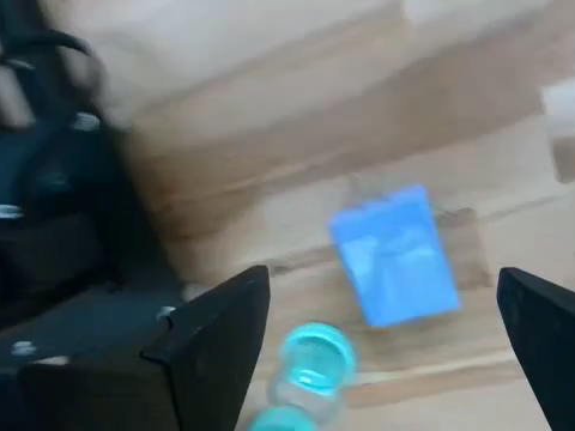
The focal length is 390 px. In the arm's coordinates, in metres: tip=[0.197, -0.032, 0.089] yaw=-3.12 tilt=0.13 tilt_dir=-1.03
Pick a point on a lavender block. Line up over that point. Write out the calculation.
Lavender block: pixel (394, 254)
Where the gripper would land: (378, 228)
Gap right in the picture ≈ 0.008 m
Gap up in the picture ≈ -0.012 m
Picture right, in the arm's axes = (cos(yaw), sin(yaw)) = (cos(-3.12), sin(-3.12)) = (-1.000, -0.022)
Picture up, in the arm's axes = (-sin(yaw), cos(yaw)) = (0.022, -1.000)
Move = gap right × picture right + gap up × picture up = 0.008 × (-1.000, -0.022) + (-0.012) × (0.022, -1.000) = (-0.008, 0.012) m
Goal = tip + move = (0.197, -0.032) + (-0.008, 0.012) = (0.189, -0.020) m
Length of the move = √((-0.008)² + 0.012²) = 0.014 m
Lined up before the move (within 0.02 m)? 0.014 < 0.02, so yes
